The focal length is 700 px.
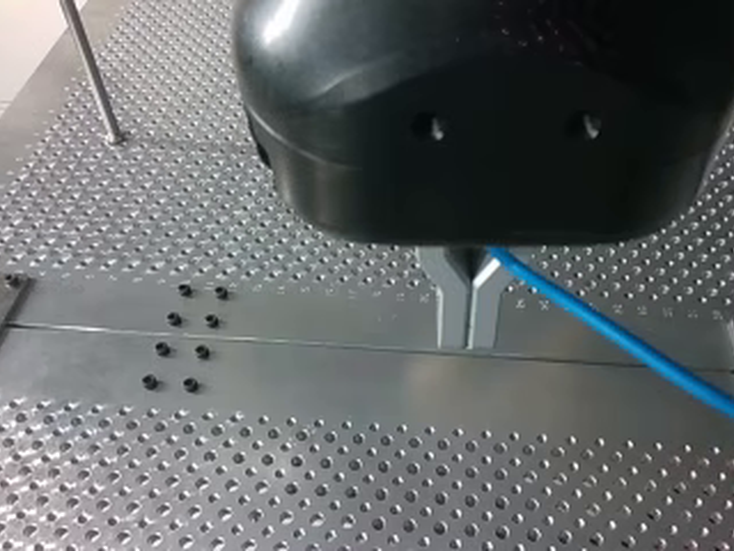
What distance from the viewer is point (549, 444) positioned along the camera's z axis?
1.577 feet

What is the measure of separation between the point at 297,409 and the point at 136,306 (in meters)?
0.17

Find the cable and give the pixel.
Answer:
[659, 359]

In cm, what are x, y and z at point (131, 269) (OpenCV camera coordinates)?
(-19.8, -0.4, 60.6)

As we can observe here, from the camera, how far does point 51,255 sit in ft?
2.03

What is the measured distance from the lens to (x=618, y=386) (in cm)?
51.1

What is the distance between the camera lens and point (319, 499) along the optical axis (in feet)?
1.51

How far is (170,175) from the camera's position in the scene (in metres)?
0.69

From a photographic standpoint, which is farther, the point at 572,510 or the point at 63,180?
the point at 63,180

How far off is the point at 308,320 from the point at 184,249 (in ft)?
0.46

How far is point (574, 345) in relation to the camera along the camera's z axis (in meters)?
0.54

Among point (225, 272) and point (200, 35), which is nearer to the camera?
point (225, 272)

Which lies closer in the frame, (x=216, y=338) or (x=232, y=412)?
(x=232, y=412)

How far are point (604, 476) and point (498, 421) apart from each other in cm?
8.1

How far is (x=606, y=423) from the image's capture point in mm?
490

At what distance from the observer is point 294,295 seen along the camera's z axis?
582 mm

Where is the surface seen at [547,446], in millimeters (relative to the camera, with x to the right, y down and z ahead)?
(126, 120, 480)

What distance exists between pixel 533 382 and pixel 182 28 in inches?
24.63
